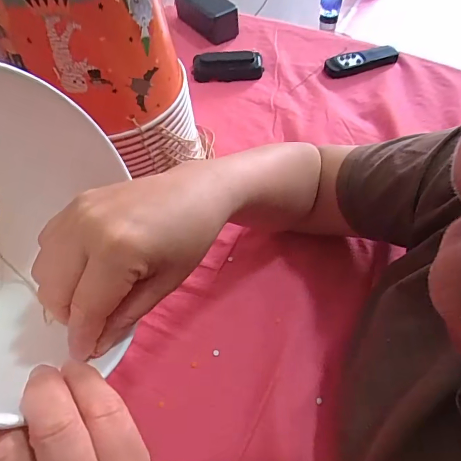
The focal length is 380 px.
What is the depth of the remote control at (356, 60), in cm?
58.5
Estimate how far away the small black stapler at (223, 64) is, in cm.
58.1
